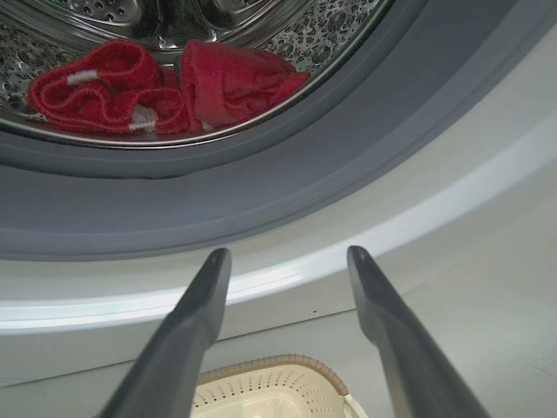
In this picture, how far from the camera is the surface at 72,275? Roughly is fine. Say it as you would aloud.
One hundred seventy-three millimetres
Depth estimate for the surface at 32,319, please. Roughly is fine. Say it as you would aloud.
One hundred seventy-seven millimetres
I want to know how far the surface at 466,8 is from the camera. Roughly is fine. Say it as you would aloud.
Ninety-nine millimetres
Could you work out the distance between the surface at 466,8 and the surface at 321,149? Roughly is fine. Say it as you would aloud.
Seventy-seven millimetres
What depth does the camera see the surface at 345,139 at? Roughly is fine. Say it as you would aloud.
One hundred forty-five millimetres
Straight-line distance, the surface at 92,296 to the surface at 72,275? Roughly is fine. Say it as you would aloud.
Twenty-six millimetres
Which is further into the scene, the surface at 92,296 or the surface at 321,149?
The surface at 92,296
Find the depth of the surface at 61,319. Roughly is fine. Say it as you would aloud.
One hundred eighty-four millimetres
